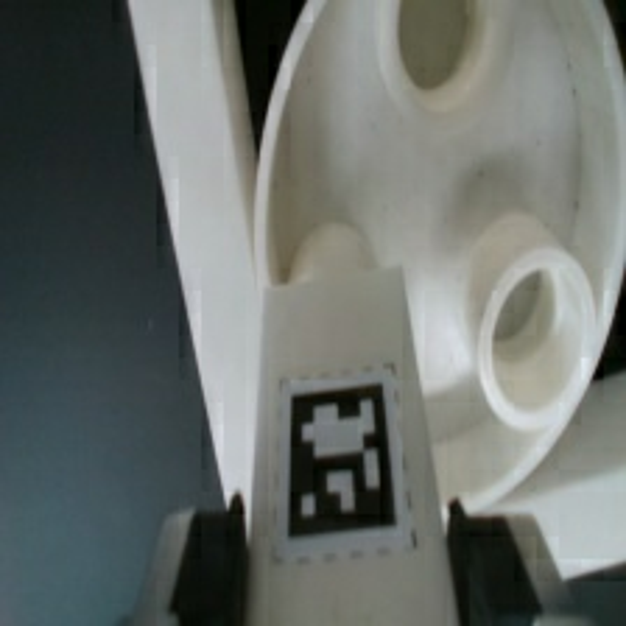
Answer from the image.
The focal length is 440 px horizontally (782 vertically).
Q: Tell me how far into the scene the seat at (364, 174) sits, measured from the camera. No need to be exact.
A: Approximately 14 centimetres.
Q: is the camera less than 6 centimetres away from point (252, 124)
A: no
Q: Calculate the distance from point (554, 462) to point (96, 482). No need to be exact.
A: Roughly 17 centimetres.
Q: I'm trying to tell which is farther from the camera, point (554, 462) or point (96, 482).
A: It's point (96, 482).
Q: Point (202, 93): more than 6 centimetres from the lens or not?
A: yes
